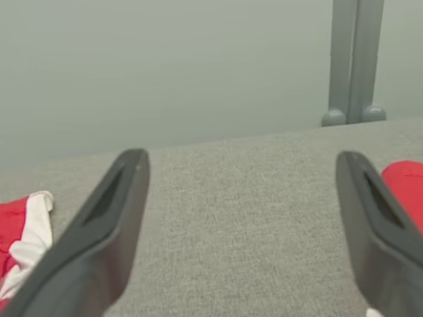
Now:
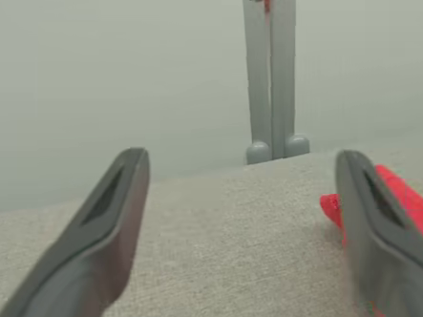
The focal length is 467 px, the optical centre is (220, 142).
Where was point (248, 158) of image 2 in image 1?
[323, 122]
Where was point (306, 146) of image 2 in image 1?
[382, 115]
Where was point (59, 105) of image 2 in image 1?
[145, 61]
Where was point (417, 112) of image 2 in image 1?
out of view
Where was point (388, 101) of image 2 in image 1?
out of view
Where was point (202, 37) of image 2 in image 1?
[289, 0]
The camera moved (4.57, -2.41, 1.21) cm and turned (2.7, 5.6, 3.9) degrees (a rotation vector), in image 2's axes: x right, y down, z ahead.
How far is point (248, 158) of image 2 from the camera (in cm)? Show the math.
Same point in image 1: (323, 122)
Lens distortion: small
With the camera's turn undone = (323, 122) rotated by (-2.7, -5.6, -3.9) degrees = (275, 139)
Disparity in x = 275 − 248 = 27 px
Pixels from centre = 275 − 220 = 55 px
Depth = (focal length × move right − pixels from centre × move ahead) ÷ disparity = (467 × 4.57 − 55 × 1.21) ÷ 27 = (2134.19 − 66.55) ÷ 27 = 2067.64 ÷ 27 = 76.6 cm
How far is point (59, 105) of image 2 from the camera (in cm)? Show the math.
Same point in image 1: (145, 61)
Lens distortion: small
With the camera's turn undone = (145, 61) rotated by (-2.7, -5.6, -3.9) degrees = (93, 89)
Disparity in x = 93 − 59 = 34 px
Pixels from centre = 93 − 220 = -127 px
Depth = (focal length × move right − pixels from centre × move ahead) ÷ disparity = (467 × 4.57 − (-127) × 1.21) ÷ 34 = (2134.19 − (-153.67)) ÷ 34 = 2287.86 ÷ 34 = 67.3 cm
